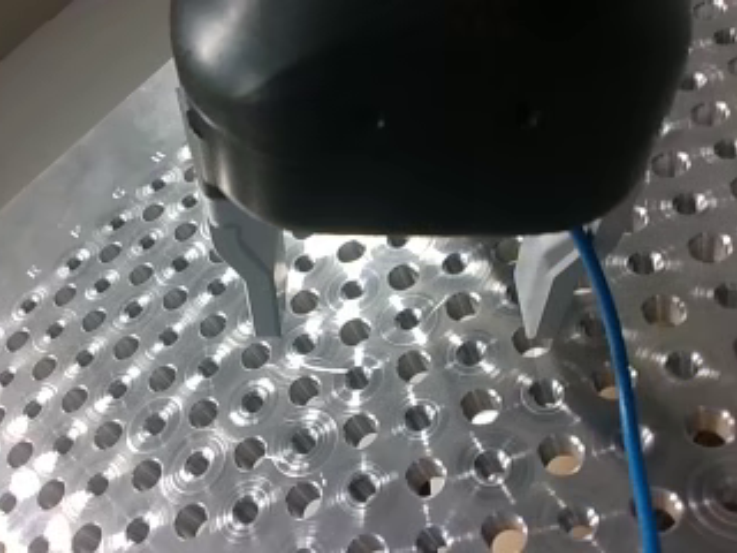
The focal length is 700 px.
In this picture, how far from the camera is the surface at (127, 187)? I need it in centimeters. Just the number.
25.5
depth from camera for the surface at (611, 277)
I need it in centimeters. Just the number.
16.6
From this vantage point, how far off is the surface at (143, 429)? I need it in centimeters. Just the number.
18.3
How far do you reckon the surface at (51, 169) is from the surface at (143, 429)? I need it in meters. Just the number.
0.145
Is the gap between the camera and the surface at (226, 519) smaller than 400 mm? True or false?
true
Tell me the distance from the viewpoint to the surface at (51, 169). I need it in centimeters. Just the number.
28.1
